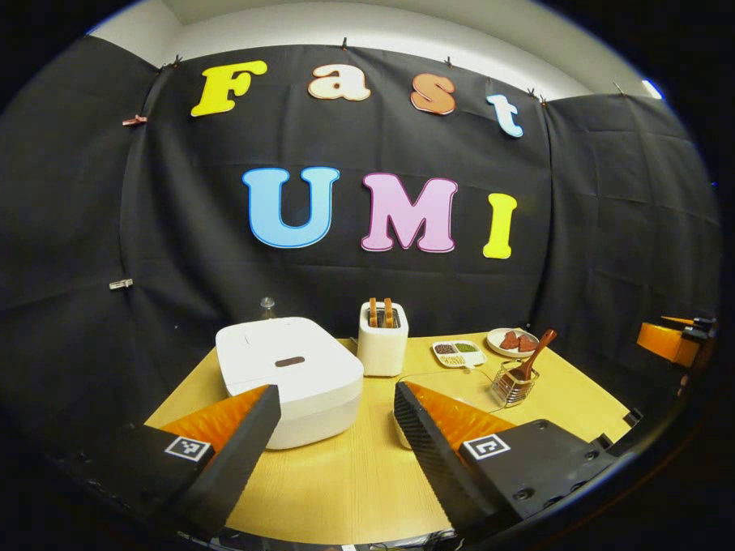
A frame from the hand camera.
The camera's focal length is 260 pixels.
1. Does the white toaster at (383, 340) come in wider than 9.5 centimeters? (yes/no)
yes
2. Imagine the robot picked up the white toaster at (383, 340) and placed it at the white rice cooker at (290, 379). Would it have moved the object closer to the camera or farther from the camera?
closer
